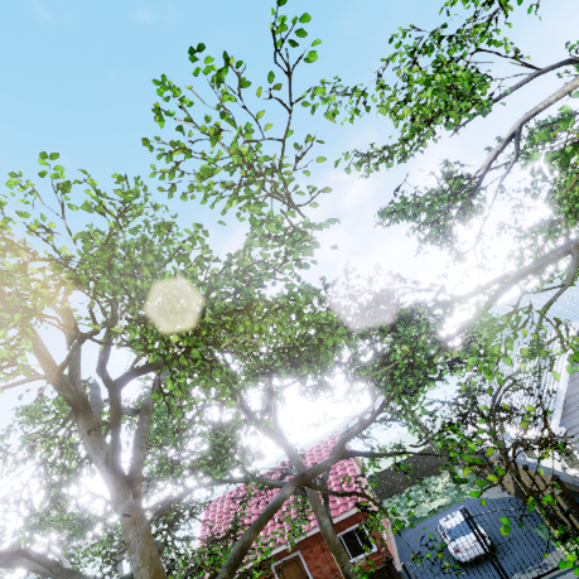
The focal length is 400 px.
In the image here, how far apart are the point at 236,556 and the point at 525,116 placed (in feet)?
38.0

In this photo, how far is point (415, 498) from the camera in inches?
1268

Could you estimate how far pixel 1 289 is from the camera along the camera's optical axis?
6.65 meters

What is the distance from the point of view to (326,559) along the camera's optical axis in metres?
20.4

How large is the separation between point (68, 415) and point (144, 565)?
820 centimetres

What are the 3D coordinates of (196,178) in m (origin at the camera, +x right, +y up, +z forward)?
(-0.89, 1.03, 3.73)

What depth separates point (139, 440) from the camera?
7056mm

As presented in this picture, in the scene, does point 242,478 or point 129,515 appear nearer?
point 129,515

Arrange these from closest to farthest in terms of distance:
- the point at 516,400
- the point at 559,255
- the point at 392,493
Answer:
the point at 559,255 < the point at 516,400 < the point at 392,493

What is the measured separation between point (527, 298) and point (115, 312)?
3096cm

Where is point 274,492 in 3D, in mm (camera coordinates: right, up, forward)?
(-1062, -12421, 24230)

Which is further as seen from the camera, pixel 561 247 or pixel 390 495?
pixel 390 495

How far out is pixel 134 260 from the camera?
18.9 feet

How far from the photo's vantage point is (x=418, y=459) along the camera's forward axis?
1448 inches

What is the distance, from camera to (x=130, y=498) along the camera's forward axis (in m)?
6.12

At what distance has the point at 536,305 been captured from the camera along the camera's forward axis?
2879 cm

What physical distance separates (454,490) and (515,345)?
38.0 ft

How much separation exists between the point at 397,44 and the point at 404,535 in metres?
26.7

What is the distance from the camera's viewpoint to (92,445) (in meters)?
6.74

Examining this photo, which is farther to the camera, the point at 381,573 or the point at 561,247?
the point at 381,573

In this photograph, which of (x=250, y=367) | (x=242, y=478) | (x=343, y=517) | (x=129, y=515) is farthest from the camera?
(x=343, y=517)

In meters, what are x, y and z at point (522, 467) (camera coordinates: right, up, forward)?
(9.85, -7.67, 18.01)

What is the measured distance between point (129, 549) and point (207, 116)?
625 cm
